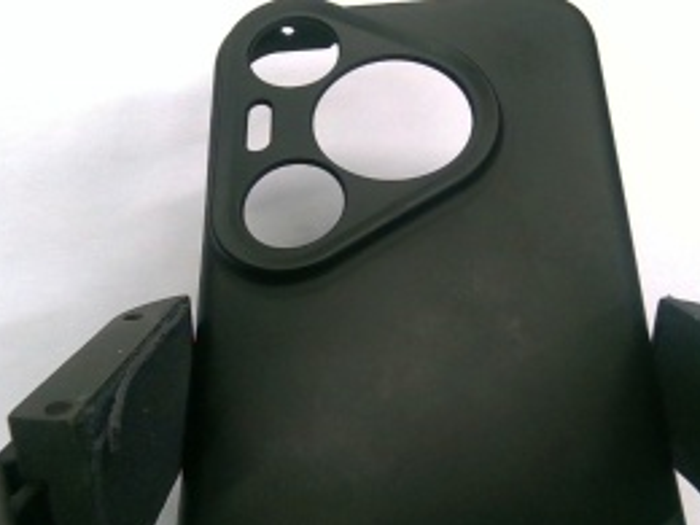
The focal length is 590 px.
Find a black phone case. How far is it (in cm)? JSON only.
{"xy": [429, 491], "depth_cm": 8.0}
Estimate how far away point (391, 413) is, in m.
0.08
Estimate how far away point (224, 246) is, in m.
0.09
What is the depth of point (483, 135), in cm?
9.6
